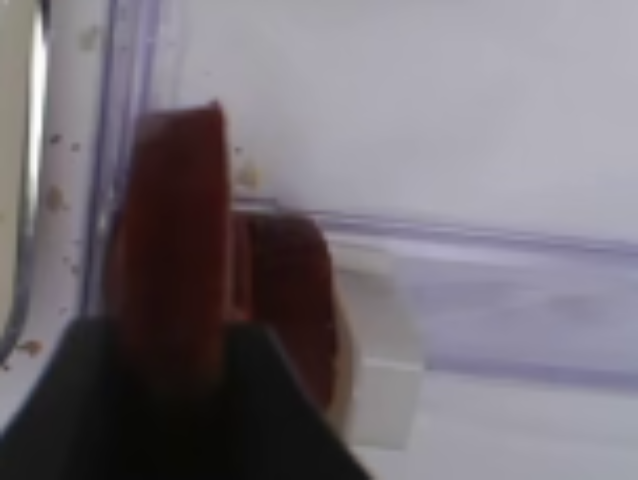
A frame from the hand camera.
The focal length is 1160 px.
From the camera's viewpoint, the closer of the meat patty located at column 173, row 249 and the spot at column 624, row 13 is the meat patty located at column 173, row 249.
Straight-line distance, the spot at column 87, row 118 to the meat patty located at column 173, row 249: 13.0 cm.
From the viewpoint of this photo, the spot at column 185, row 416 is 10.5 cm away.
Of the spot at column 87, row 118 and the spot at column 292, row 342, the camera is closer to the spot at column 292, row 342.
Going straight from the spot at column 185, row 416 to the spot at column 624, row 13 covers 16.3 cm.
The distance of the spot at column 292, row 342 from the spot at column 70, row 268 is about 6.7 cm.
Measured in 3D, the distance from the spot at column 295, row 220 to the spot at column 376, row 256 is 3.2 cm.
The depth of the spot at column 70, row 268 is 24.5 cm.
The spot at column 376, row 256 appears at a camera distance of 24.9 cm.
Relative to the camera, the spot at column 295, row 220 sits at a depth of 22.2 cm.
